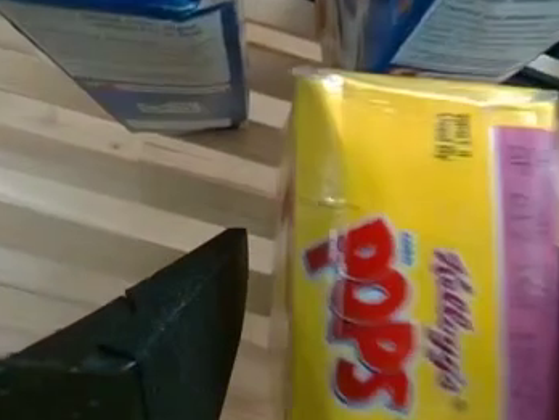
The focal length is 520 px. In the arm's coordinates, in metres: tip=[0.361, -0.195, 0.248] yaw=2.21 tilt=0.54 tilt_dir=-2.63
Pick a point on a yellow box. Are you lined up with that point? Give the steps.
Yellow box: at (423, 247)
Spot straight below the gripper: (375, 248)
Offset right in the picture ~ 0.001 m
Offset up in the picture ~ 0.000 m
Picture right, in the arm's axes = (cos(yaw), sin(yaw)) = (cos(2.21), sin(2.21)) = (-0.597, 0.803)
Picture up, in the arm's axes = (-sin(yaw), cos(yaw)) = (-0.803, -0.597)
Move = offset right * picture right + offset up * picture up = 0.001 * (-0.597, 0.803) + 0.000 * (-0.803, -0.597) = (-0.001, 0.001) m
Goal = tip + move = (0.361, -0.195) + (-0.001, 0.001) = (0.360, -0.194) m
Length of the move = sqrt((-0.001)**2 + 0.001**2) = 0.001 m
Lined up (within 0.02 m)? 0.001 < 0.02, so yes
